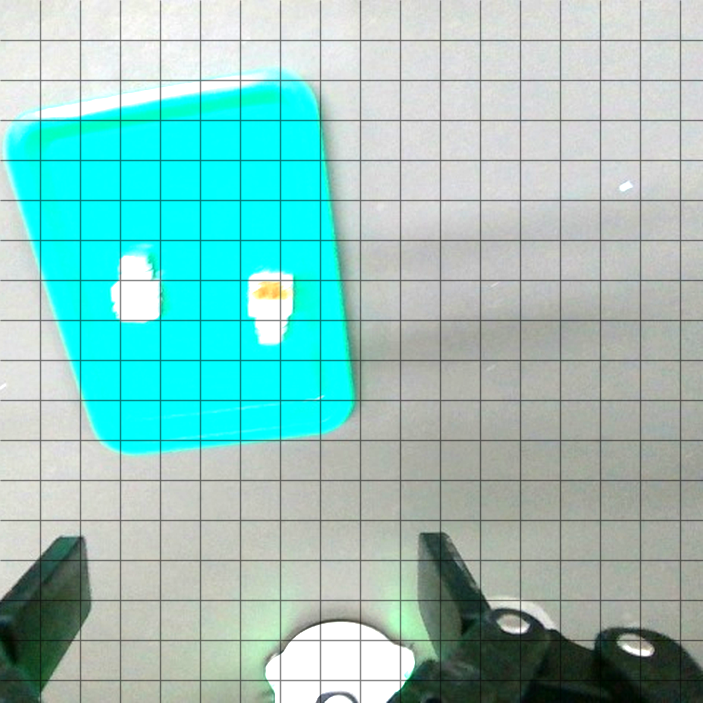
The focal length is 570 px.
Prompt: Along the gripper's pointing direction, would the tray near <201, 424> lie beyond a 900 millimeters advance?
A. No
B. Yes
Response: A. No

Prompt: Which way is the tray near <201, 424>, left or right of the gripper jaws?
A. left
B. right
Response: A. left

